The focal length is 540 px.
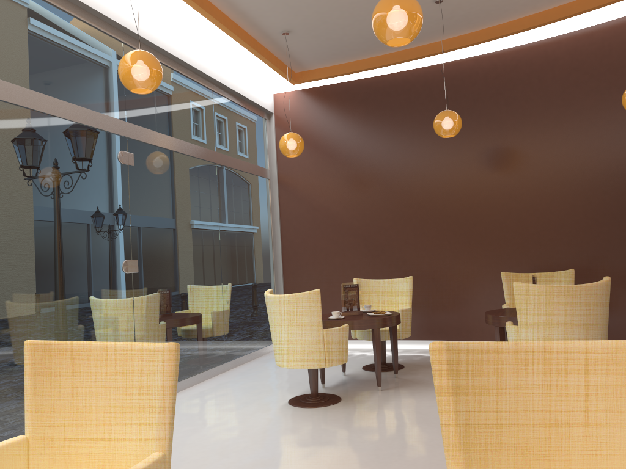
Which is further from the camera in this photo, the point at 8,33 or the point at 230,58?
the point at 230,58

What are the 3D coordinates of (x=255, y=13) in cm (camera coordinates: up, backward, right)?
(243, -594, -63)

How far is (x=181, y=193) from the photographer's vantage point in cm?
583

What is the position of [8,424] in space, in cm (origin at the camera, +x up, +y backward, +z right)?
(-129, -366, -206)

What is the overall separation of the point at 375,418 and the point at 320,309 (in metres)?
0.96

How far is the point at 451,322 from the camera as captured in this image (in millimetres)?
7142

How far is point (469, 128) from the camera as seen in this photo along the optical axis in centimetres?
708

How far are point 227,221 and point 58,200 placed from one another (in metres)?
2.68

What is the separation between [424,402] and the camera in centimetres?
462

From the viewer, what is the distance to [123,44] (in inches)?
200

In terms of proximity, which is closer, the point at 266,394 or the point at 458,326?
the point at 266,394

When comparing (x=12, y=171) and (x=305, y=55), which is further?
(x=305, y=55)

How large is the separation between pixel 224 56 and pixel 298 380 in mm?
4038

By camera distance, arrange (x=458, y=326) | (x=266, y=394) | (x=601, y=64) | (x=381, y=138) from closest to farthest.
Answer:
(x=266, y=394) < (x=601, y=64) < (x=458, y=326) < (x=381, y=138)

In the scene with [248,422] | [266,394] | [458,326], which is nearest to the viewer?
[248,422]

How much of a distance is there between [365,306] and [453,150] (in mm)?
2681

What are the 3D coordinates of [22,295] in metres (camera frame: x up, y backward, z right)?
(-0.43, -3.84, -2.06)

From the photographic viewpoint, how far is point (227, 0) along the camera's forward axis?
5630 millimetres

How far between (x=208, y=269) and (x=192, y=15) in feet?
9.01

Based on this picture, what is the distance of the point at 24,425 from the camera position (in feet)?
12.4

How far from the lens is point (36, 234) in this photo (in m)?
4.00

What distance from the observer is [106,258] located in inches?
184

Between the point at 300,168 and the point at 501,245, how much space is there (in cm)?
303
